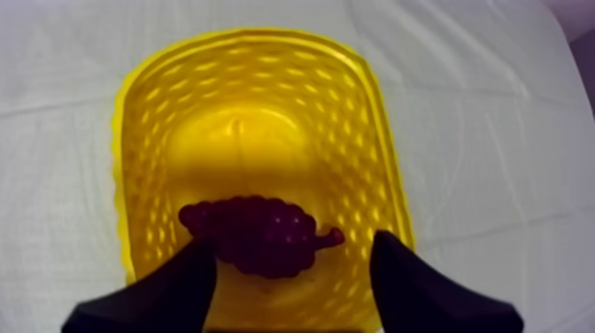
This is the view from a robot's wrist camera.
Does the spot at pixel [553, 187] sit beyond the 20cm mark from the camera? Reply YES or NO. YES
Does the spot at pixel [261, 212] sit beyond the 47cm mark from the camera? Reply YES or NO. NO
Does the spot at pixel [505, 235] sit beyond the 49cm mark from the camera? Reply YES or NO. NO
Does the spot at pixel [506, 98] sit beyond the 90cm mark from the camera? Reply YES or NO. NO
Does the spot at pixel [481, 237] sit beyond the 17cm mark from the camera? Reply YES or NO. YES
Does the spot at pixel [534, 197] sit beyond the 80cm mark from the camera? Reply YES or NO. NO
